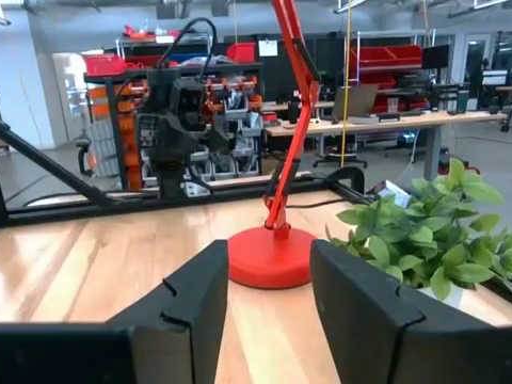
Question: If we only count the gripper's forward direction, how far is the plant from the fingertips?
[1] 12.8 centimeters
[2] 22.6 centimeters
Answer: 1

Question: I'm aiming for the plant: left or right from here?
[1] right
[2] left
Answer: 1

